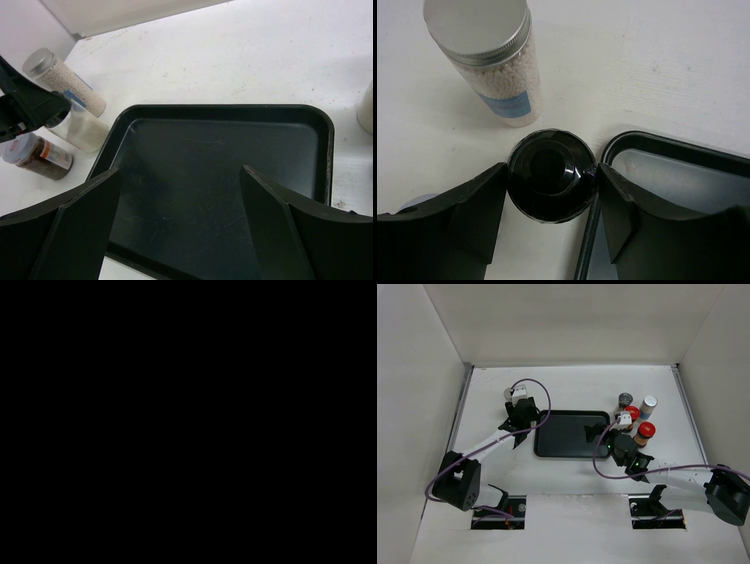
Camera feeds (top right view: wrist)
distance from camera to the black-capped bottle at pixel (x=551, y=178)? No need to be exact. Reply in plain English.
Answer: The photo places the black-capped bottle at pixel (x=551, y=178) at a depth of 5 in.
How far would I have to move to get from the black-capped bottle at pixel (x=551, y=178) to the surface at (x=474, y=41) in a straight line? No need to be exact. Reply in plain English.
Answer: Between the black-capped bottle at pixel (x=551, y=178) and the surface at (x=474, y=41), the distance is 3 in.
Check whether the silver-capped jar at pixel (x=488, y=58) lies at a greater depth than the surface at (x=609, y=269).
Answer: No
Roughly how much farther back than the surface at (x=474, y=41) is the surface at (x=702, y=74)? No need to be exact. Reply in plain English.
Answer: The depth offset of the surface at (x=702, y=74) relative to the surface at (x=474, y=41) is 6 in.
Along the viewing direction, how far away is the surface at (x=458, y=101)? No need to be exact. Reply in plain English.
Answer: The range from the camera to the surface at (x=458, y=101) is 11 in.
